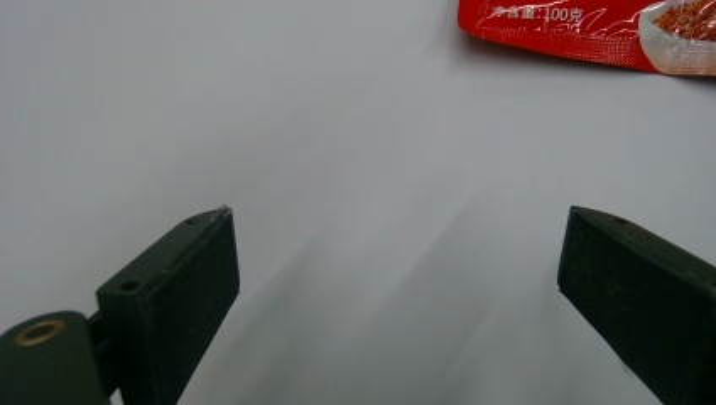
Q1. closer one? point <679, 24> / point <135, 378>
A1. point <135, 378>

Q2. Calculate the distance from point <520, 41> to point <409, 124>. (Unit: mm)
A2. 59

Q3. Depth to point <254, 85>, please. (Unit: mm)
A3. 162

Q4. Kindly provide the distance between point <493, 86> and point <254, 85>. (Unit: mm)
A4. 104

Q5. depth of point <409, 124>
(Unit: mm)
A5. 150

